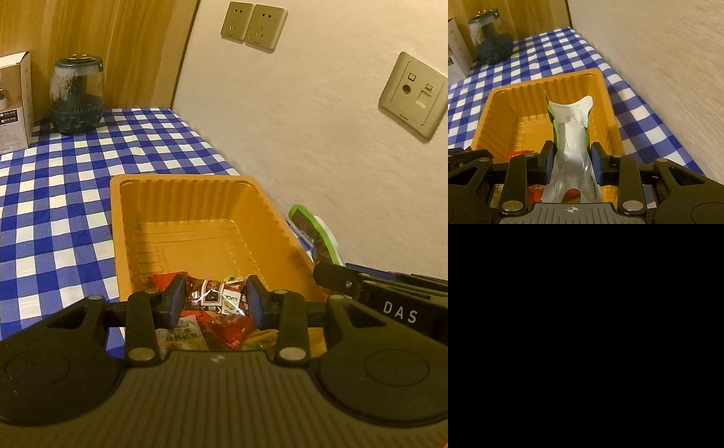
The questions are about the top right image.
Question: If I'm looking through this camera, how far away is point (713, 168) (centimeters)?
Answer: 22.8 cm from the camera.

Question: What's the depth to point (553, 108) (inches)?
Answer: It's roughly 6.0 in from the lens.

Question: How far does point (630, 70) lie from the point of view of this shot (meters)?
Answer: Close to 0.397 m.

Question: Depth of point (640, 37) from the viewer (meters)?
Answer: It's about 0.308 m away.

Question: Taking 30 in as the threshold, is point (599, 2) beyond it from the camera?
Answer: No.

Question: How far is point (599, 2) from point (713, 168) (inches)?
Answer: approx 15.3 in

